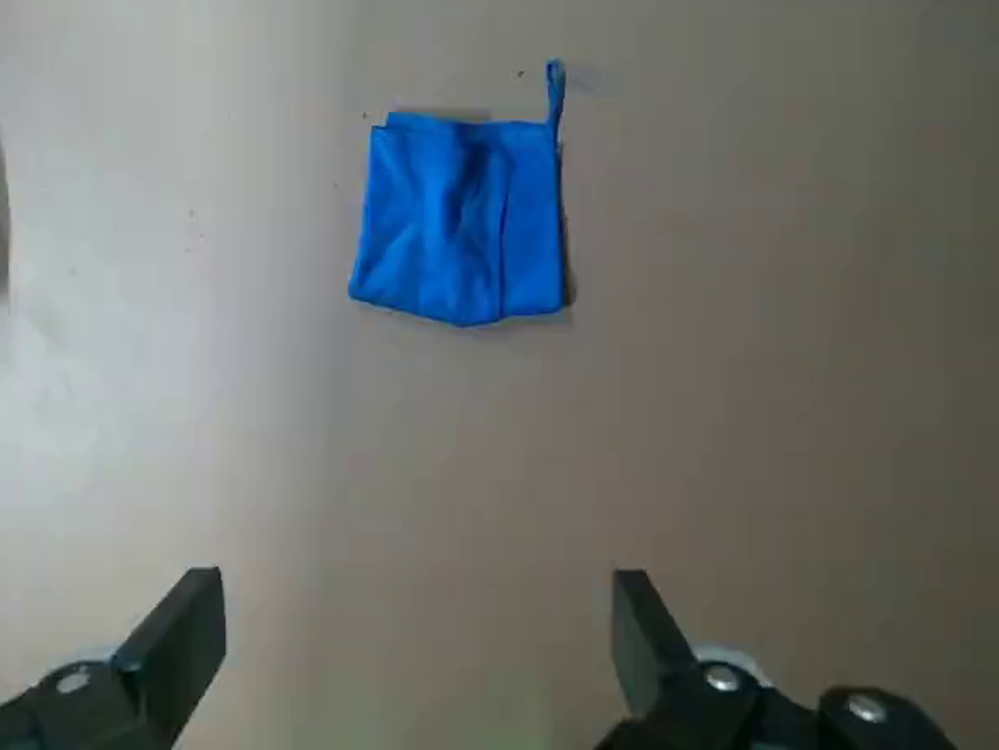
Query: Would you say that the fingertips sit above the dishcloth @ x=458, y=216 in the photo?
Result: no
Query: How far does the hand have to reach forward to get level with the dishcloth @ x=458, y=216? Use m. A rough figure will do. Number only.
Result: 0.35
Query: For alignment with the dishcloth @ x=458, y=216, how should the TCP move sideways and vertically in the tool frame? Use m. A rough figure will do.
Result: 0.01 to the right, 0.11 up
